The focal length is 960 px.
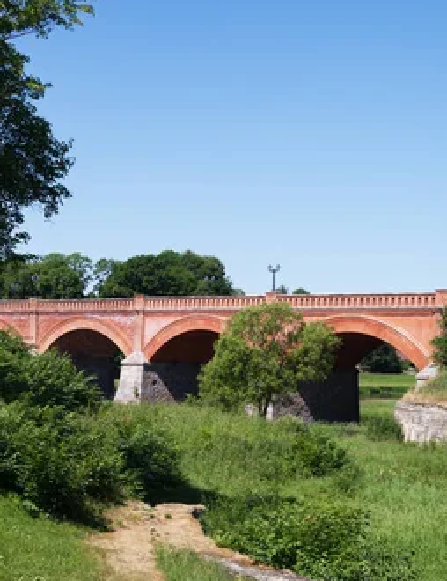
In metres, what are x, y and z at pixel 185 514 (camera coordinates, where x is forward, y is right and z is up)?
(15.40, -0.61, -3.65)

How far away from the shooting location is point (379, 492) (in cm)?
2027

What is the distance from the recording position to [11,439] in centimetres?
1380

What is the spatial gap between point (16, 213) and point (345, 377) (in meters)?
26.0

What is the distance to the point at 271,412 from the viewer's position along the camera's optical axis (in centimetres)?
3925

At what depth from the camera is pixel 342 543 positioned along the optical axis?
1307cm

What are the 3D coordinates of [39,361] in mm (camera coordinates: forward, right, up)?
(20051, -3861, -1494)

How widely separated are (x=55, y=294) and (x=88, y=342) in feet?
85.7

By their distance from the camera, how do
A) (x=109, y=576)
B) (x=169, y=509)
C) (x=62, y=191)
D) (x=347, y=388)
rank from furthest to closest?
(x=347, y=388), (x=62, y=191), (x=169, y=509), (x=109, y=576)

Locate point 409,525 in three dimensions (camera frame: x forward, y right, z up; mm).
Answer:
(16893, 3293, -4160)

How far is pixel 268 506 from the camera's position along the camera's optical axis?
52.0 feet

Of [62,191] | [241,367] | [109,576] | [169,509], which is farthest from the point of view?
[241,367]

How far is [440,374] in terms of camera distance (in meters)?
34.3

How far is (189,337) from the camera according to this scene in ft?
148

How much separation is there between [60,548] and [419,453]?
15.4m

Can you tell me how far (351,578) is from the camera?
11549 millimetres

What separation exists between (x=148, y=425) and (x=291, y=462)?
3.53 metres

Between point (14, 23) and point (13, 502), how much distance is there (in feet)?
31.0

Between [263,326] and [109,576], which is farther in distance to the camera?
[263,326]

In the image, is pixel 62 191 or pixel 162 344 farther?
pixel 162 344

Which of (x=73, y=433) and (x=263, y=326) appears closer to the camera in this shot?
(x=73, y=433)

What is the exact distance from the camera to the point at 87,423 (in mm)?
17751

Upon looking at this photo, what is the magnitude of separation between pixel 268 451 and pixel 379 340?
17082 mm
